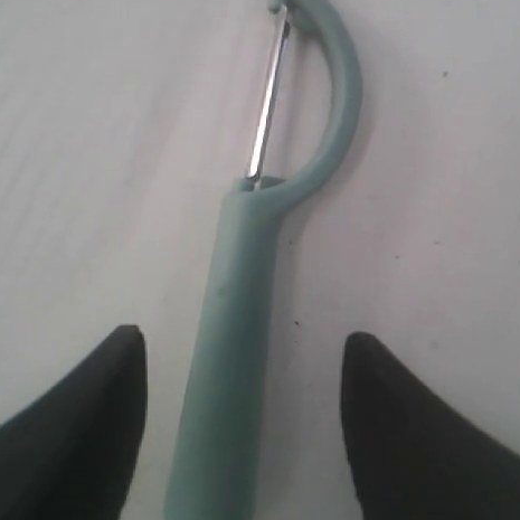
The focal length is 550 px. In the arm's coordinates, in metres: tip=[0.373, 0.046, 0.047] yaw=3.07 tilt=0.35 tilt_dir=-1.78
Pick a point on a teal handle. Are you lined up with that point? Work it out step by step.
Teal handle: pixel (238, 319)
Going straight down, the gripper lands at: (237, 347)
Offset right in the picture ~ 0.000 m
Offset up in the picture ~ 0.007 m
Picture right, in the arm's axes = (cos(yaw), sin(yaw)) = (cos(3.07), sin(3.07)) = (-0.997, 0.072)
Picture up, in the arm's axes = (-sin(yaw), cos(yaw)) = (-0.072, -0.997)
Move = offset right * picture right + offset up * picture up = 0.000 * (-0.997, 0.072) + 0.007 * (-0.072, -0.997) = (-0.001, -0.007) m
Target = tip + move = (0.373, 0.046) + (-0.001, -0.007) = (0.372, 0.039) m
Length of the move = sqrt((-0.001)**2 + (-0.007)**2) = 0.007 m
Lined up (within 0.02 m)? 0.007 < 0.02, so yes
